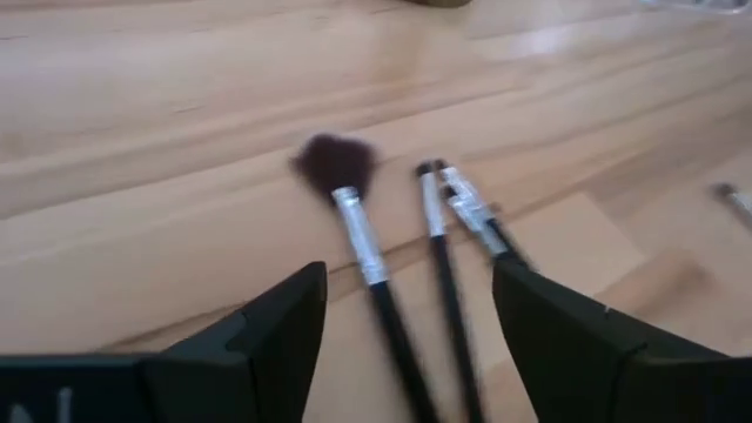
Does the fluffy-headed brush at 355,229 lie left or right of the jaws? left
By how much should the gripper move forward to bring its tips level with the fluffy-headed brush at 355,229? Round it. 5 cm
